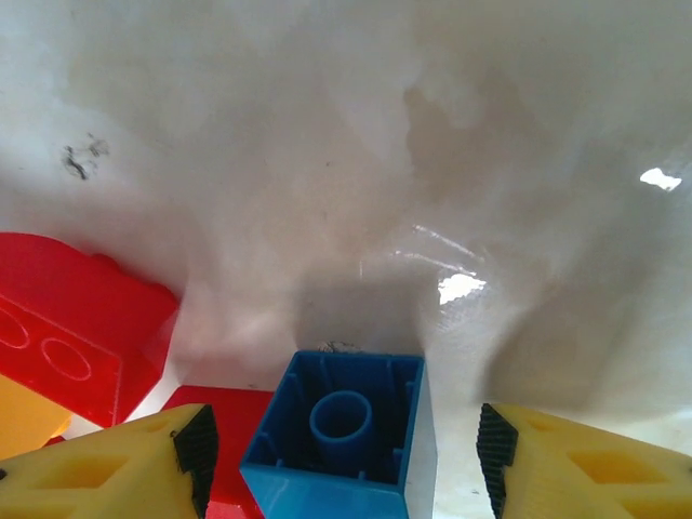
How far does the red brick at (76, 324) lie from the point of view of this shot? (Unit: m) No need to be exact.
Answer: 0.09 m
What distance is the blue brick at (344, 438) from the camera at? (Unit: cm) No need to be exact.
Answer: 9 cm
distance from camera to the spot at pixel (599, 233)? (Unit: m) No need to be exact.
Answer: 0.07 m
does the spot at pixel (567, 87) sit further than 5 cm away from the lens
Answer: yes
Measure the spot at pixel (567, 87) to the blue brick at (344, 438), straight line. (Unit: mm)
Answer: 73 mm
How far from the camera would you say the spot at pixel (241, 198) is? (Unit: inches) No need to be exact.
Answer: 3 in
